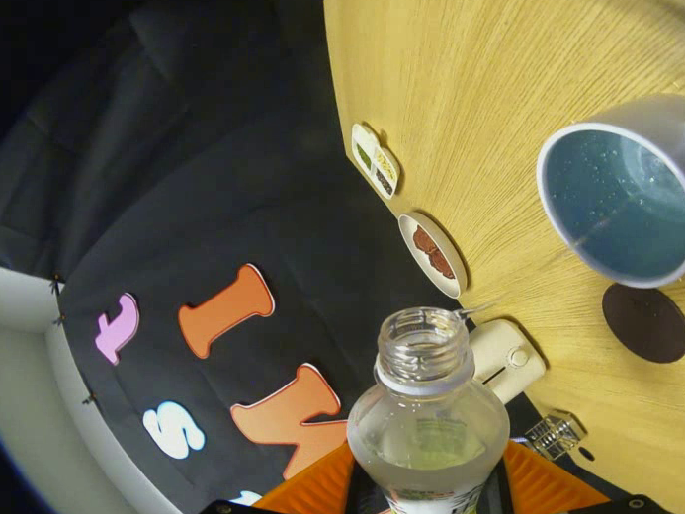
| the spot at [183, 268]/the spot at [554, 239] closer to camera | the spot at [554, 239] |
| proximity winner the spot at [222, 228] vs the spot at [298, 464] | the spot at [298, 464] |
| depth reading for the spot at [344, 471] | 9.7 cm |
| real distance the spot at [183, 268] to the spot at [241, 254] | 22.2 cm |
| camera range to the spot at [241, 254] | 89.9 cm |
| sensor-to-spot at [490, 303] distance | 52.8 cm |
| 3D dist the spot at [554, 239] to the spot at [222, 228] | 87.8 cm |
